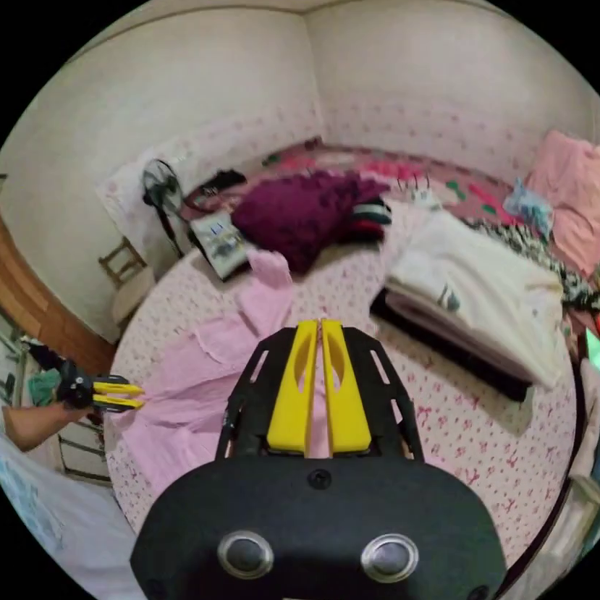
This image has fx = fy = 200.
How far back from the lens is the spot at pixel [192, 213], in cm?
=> The depth is 167.8 cm.
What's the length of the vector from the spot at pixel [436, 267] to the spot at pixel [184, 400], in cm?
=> I'd say 59.4 cm.
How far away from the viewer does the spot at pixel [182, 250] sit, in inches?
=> Estimated at 69.6 in.
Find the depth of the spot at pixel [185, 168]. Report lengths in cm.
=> It's 156.3 cm away.
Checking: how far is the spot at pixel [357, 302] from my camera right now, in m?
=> 0.472 m.
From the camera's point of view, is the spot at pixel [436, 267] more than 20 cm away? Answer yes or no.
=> Yes.
